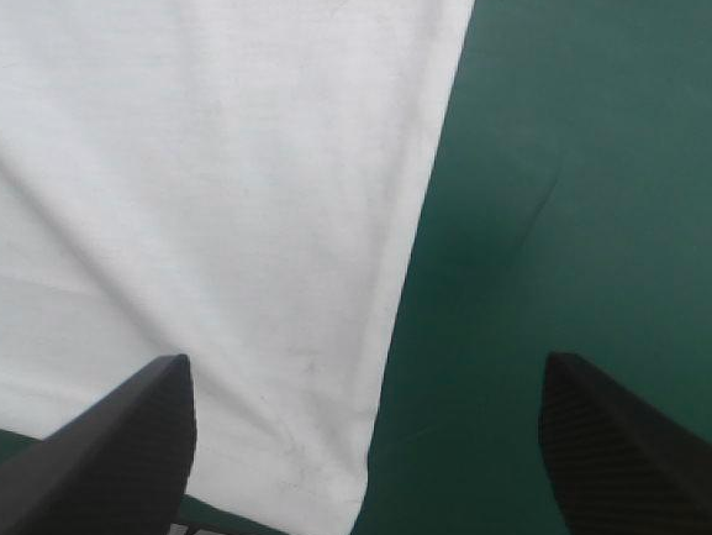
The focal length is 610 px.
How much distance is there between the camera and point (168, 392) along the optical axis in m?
0.11

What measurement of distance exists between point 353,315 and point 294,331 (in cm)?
2.1

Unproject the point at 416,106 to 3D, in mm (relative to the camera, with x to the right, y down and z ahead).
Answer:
(19, -50, 189)

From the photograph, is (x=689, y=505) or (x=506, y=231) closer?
(x=689, y=505)

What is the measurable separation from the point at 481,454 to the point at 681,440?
134mm

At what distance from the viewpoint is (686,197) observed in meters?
0.19

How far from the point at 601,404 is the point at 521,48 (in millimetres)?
124

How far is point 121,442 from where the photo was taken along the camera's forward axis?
9.1 cm

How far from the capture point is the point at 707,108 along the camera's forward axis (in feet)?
0.61

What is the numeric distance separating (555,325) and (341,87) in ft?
0.34

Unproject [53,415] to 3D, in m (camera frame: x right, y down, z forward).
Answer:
(-0.107, 0.052, 0.221)

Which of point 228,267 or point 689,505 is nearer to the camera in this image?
point 689,505

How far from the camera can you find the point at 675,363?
0.20m

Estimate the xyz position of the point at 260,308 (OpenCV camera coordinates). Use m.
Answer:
(-0.032, 0.014, 0.207)

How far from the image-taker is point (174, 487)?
113 mm

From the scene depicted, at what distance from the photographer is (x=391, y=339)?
20.7 cm

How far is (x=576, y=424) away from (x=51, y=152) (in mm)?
178

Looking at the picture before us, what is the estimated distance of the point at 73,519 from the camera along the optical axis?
77mm

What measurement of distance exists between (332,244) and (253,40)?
6.8 cm

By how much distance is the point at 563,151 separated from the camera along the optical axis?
19.0 cm

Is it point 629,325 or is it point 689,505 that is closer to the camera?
point 689,505
